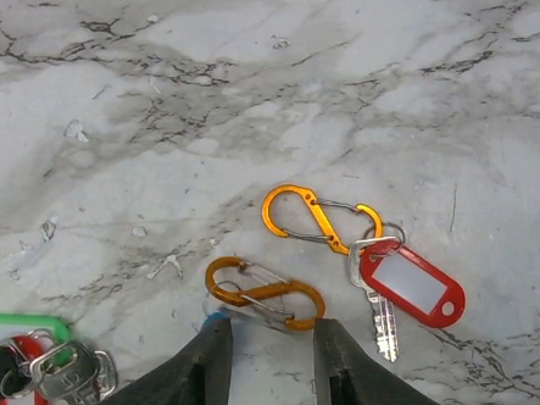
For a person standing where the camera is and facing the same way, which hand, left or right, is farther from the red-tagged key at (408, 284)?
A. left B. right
A.
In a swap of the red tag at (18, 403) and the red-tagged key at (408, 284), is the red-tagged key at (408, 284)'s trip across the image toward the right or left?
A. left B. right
A.
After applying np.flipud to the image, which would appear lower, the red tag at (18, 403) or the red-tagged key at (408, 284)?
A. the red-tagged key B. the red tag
A.
